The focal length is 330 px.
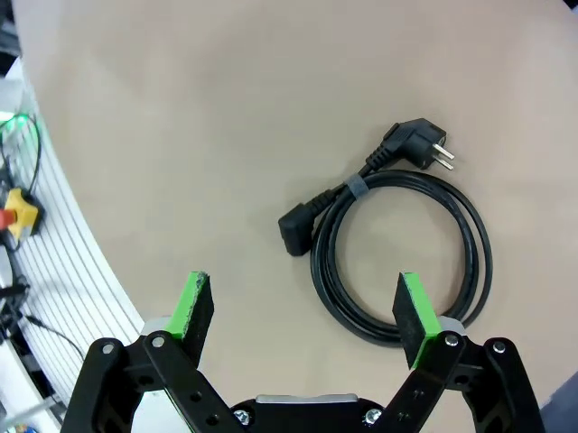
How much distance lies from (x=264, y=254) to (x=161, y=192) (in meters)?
0.123

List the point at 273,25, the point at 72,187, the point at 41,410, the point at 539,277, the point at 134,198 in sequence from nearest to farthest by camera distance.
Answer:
the point at 539,277
the point at 273,25
the point at 134,198
the point at 72,187
the point at 41,410

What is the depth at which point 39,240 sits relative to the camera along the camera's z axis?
0.553m

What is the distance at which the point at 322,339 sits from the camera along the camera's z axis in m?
0.281

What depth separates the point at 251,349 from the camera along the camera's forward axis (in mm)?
296

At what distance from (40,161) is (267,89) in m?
0.578

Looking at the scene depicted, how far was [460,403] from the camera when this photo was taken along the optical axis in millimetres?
255

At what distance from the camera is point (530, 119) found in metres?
0.228

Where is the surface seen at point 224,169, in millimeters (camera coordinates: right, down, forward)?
(-61, -51, 292)

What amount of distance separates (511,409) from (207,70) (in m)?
0.338

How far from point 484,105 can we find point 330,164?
0.151 meters

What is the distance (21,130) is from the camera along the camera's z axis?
0.557m

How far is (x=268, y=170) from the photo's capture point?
11.15 inches

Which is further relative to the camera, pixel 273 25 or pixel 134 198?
pixel 134 198

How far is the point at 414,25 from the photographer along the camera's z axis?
0.247 metres

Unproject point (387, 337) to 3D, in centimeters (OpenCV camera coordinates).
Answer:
(8.2, 9.6, 25.6)

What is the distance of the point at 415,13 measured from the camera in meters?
0.246

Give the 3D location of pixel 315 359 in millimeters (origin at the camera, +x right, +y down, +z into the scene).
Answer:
(23, 124, 283)

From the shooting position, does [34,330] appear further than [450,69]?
Yes

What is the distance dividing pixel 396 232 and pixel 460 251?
0.195ft

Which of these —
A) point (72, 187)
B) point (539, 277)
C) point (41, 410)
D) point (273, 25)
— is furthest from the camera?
point (41, 410)

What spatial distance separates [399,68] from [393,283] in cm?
18.9
